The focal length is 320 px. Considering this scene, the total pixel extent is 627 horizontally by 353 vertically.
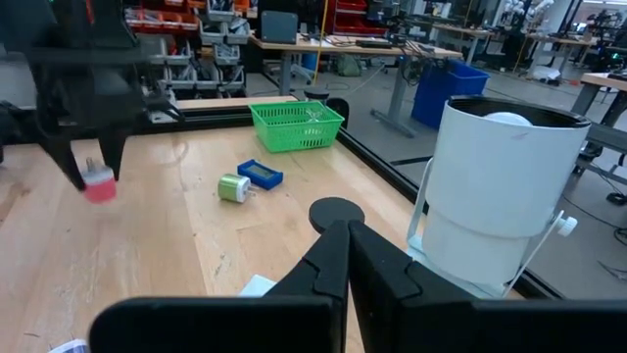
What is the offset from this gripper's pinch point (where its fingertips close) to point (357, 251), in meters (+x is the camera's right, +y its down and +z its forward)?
(0.000, 0.001, -0.027)

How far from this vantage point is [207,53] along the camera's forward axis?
2060 millimetres

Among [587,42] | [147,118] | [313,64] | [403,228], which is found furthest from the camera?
[587,42]

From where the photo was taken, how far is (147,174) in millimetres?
464

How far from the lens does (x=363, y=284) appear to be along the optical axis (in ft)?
0.257

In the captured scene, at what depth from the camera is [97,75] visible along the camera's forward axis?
11.28 inches

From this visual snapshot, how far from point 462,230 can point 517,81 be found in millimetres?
5318

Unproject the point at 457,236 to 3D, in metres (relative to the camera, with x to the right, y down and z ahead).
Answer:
(0.122, 0.050, 0.273)

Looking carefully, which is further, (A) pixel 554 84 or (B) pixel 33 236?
(A) pixel 554 84

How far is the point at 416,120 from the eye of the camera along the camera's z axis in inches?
126.21

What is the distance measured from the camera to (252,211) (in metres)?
0.414

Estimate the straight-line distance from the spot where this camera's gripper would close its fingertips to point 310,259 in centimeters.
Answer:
3.7

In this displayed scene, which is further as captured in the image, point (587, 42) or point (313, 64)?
point (587, 42)

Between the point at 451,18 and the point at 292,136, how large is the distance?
4811 mm

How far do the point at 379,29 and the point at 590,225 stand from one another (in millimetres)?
2868

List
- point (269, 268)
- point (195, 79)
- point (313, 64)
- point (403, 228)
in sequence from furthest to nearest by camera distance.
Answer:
point (313, 64), point (195, 79), point (403, 228), point (269, 268)

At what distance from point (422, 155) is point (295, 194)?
2.244 metres

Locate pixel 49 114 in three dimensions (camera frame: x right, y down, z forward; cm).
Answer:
(-25.6, -6.1, 30.2)

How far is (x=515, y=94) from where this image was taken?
390.3 cm

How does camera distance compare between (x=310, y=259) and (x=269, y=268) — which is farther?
(x=269, y=268)

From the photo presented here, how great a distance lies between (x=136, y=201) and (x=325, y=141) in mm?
327

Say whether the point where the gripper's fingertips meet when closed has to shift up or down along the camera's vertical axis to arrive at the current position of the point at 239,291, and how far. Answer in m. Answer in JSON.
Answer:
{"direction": "down", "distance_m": 0.091}

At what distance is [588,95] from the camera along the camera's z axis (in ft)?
6.360

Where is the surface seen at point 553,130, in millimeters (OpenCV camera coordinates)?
(163, -32, 217)

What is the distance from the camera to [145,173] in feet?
1.530

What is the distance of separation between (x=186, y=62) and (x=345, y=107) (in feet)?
5.437

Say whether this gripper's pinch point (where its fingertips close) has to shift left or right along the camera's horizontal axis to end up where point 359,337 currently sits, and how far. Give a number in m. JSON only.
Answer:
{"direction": "right", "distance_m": 0.027}
